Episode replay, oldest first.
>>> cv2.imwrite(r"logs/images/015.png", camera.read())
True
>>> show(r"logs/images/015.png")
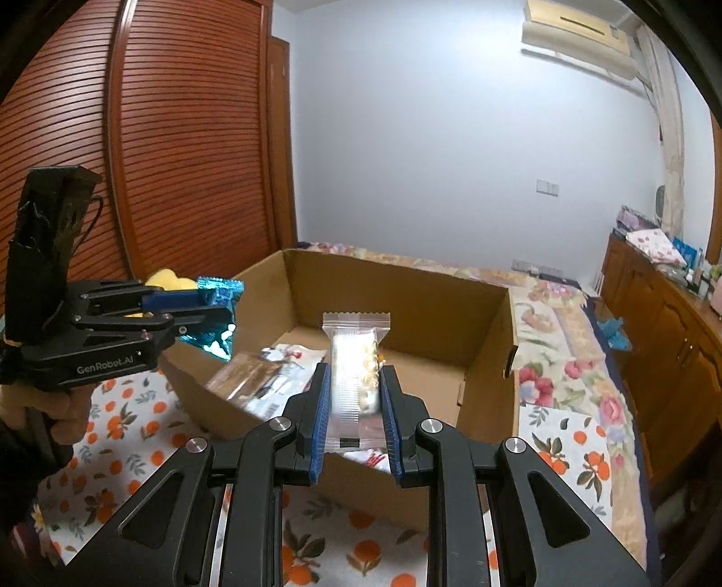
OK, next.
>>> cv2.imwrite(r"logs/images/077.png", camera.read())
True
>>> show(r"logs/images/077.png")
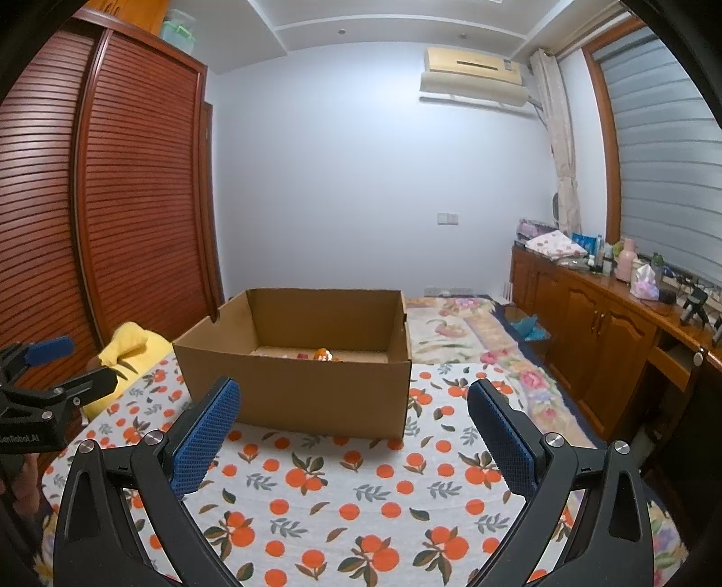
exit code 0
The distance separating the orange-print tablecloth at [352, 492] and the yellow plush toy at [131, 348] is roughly 699 mm.
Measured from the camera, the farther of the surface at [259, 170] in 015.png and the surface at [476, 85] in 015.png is the surface at [476, 85] in 015.png.
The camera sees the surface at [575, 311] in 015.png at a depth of 890 mm.
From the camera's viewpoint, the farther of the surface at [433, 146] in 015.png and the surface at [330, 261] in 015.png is the surface at [433, 146] in 015.png.
